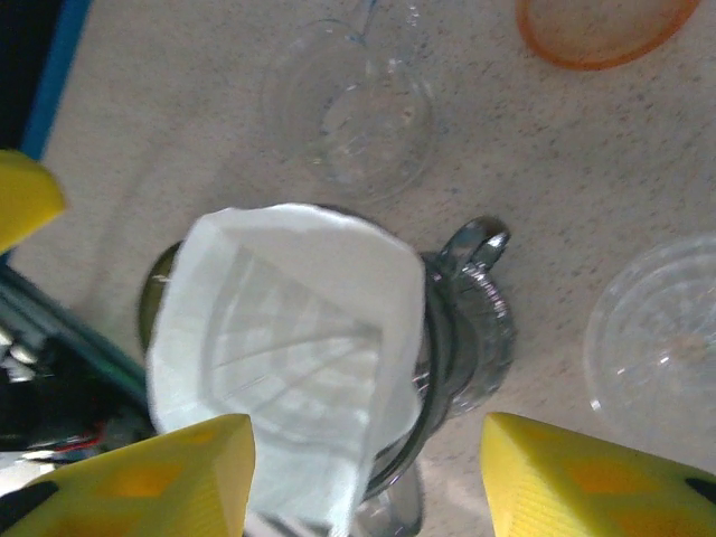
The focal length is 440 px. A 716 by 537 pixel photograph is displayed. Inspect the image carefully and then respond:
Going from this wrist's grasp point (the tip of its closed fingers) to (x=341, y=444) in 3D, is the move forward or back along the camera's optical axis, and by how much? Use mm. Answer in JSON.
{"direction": "forward", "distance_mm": 49}

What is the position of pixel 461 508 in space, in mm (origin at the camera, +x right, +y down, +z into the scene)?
(67, 156, 288)

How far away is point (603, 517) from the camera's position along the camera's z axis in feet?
0.179

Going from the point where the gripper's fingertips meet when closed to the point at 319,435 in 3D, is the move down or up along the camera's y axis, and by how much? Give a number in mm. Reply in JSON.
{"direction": "down", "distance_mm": 22}

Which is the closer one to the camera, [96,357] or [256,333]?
[256,333]

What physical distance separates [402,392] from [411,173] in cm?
22.3

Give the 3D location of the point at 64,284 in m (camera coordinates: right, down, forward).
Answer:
(-0.344, 0.014, 0.505)

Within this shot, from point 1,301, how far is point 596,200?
2.230ft

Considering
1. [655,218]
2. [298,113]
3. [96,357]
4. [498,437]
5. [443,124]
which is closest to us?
[498,437]

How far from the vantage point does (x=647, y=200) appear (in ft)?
0.845

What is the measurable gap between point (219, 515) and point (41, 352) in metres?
0.550

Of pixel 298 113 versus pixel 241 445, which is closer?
pixel 241 445

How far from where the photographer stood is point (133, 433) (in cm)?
41.7

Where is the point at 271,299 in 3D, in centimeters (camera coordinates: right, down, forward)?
(-3.6, 1.1, 17.6)

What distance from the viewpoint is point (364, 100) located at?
0.349 metres

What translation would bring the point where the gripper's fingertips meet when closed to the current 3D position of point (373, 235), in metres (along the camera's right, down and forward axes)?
(0.003, -0.047, 0.047)

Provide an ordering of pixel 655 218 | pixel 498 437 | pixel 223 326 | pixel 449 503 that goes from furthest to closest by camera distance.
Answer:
pixel 449 503
pixel 655 218
pixel 223 326
pixel 498 437

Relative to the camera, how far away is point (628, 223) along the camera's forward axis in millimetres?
261

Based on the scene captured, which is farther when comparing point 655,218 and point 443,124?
point 443,124

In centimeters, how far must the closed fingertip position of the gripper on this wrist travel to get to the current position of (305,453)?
5.9

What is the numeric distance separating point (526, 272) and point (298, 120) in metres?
0.228

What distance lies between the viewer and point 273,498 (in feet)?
0.435

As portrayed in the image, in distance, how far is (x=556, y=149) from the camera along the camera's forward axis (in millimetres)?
282

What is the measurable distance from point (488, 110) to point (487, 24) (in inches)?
2.53

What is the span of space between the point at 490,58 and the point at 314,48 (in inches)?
6.06

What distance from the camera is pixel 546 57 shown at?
0.939 feet

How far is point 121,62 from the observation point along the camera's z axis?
1.630ft
